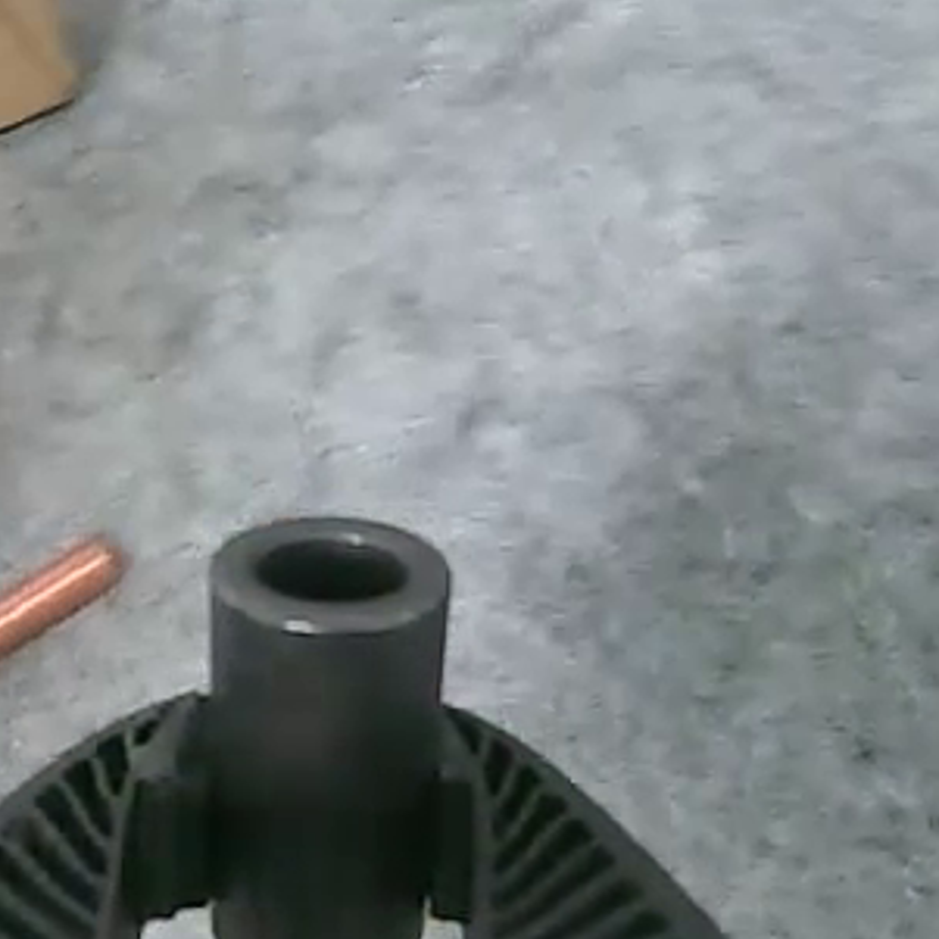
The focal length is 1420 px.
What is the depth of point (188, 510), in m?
0.247
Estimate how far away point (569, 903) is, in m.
0.102
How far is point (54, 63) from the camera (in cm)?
27.2
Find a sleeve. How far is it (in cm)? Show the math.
Pixel: (325, 697)
Edge pixels: (209, 749), (437, 758)
Apparent size = √((437 − 209)² + (758 − 749)²) = 228 px
Real size ≈ 1.9 cm
Distance = focal length × real size / apparent size = 1420 × 1.9 / 228 = 11.8 cm
